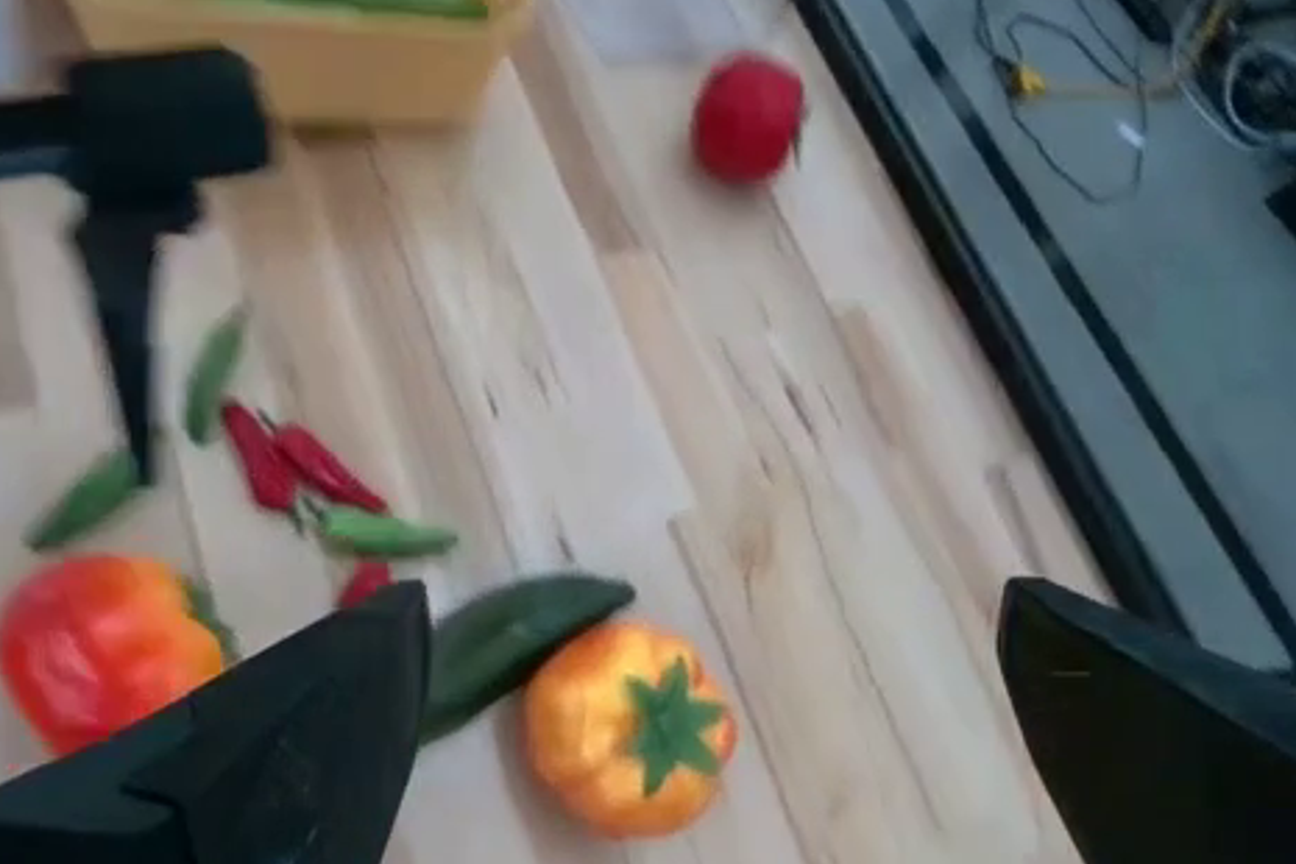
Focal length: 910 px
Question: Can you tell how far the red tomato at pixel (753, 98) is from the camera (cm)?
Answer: Somewhere near 49.0 cm.

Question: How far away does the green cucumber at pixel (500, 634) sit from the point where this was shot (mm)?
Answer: It's 361 mm away.

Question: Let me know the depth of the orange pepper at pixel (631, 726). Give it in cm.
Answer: Depth: 32.8 cm.

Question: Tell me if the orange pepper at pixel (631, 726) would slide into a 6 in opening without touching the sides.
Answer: Yes

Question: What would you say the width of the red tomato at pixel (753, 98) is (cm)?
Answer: Around 5.9 cm, I'd say.

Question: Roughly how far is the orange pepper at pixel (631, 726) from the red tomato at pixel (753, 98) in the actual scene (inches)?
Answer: About 13.5 in.

